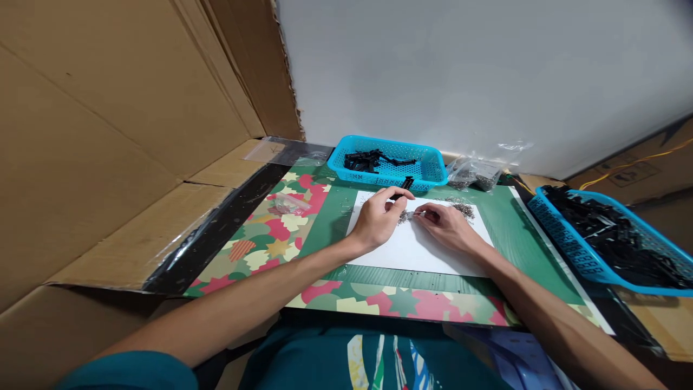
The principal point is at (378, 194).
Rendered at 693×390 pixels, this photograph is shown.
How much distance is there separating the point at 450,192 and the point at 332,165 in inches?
12.40

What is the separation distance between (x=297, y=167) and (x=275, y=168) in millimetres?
51

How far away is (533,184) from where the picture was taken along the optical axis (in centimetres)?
53.7

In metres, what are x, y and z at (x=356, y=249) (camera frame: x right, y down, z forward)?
(-0.031, 0.102, 0.240)

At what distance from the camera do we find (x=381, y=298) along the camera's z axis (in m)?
0.256

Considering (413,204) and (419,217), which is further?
(413,204)

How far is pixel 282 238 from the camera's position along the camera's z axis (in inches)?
11.82

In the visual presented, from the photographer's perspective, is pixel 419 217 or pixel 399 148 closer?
pixel 419 217

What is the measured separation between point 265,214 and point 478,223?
448 mm

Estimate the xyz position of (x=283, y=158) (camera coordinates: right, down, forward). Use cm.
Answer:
(-25.0, -12.2, 45.6)

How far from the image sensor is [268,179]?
0.398 m

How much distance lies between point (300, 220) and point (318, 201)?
62mm

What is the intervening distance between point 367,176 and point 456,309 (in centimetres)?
35.7

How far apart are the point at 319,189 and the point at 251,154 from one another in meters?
0.223

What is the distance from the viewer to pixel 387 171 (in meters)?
0.483

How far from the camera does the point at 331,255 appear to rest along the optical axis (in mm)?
231

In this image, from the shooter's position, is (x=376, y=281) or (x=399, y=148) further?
(x=399, y=148)

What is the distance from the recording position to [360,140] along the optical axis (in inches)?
20.37

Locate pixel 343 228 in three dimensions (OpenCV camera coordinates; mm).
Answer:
(-68, 88, 333)

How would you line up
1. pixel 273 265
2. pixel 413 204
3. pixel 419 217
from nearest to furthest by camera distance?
pixel 273 265 → pixel 419 217 → pixel 413 204

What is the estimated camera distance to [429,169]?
511 millimetres

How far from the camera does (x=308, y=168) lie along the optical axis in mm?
444

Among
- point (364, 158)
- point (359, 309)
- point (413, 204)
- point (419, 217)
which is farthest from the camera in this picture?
point (364, 158)
